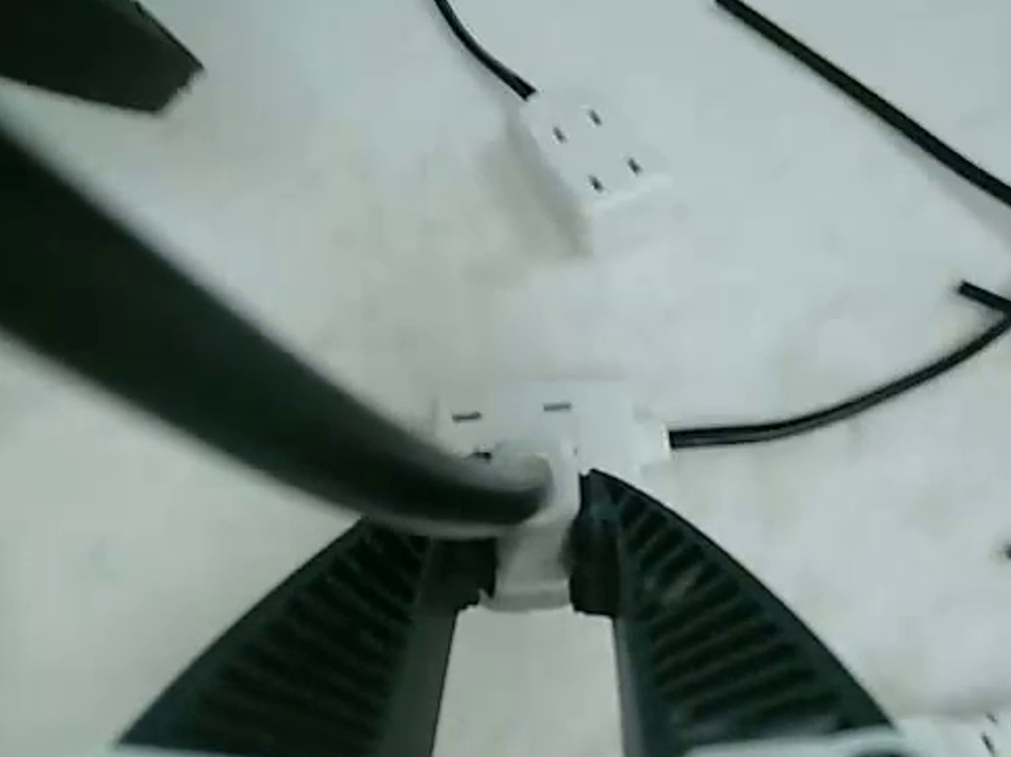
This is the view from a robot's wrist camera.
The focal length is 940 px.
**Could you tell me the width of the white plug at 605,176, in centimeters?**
Close to 2.9 cm.

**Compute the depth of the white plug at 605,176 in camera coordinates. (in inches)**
Depth: 10.4 in.

